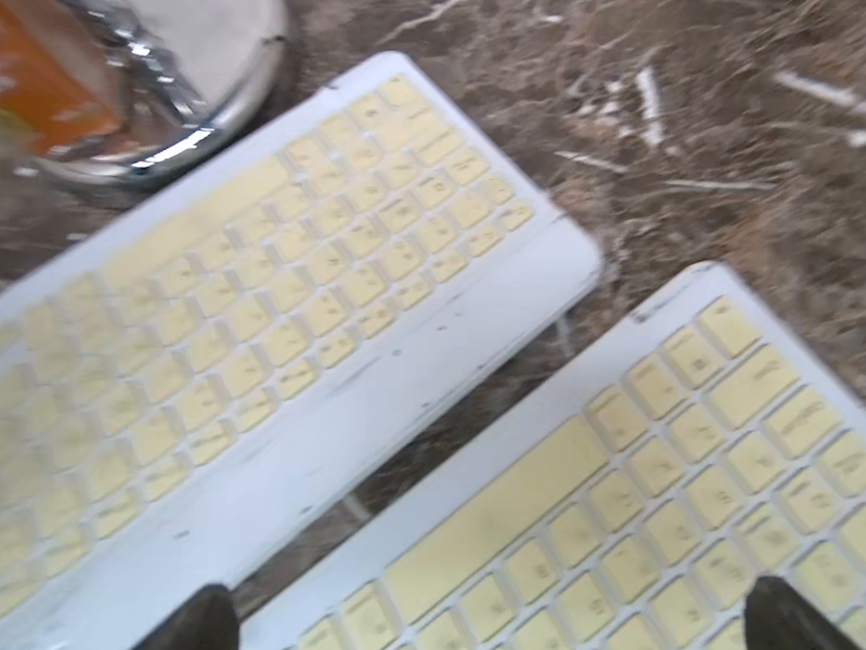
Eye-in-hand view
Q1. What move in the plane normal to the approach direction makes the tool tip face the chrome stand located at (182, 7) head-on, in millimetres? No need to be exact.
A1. Left 155 millimeters; up 89 millimeters.

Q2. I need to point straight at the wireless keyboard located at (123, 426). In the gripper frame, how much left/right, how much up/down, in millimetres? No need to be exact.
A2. Left 145 millimeters; down 48 millimeters.

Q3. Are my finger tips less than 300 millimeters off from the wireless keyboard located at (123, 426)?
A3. Yes.

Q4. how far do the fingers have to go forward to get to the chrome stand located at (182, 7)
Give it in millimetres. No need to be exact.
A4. 237 millimeters.

